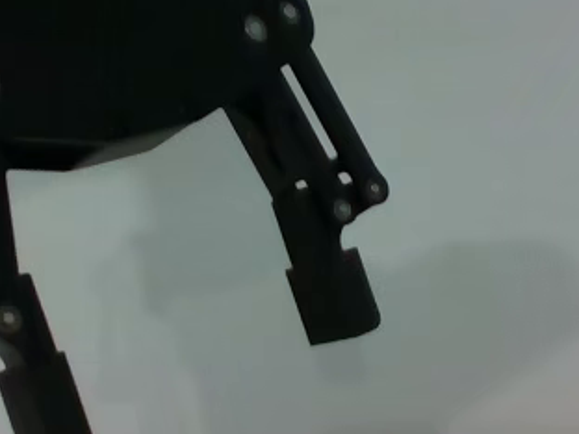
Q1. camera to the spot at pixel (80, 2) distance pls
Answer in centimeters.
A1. 19.0

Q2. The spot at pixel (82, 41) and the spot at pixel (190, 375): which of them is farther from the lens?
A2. spot at pixel (190, 375)

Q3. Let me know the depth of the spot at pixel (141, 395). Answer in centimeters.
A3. 38.4

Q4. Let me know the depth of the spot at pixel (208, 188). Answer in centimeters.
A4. 46.6

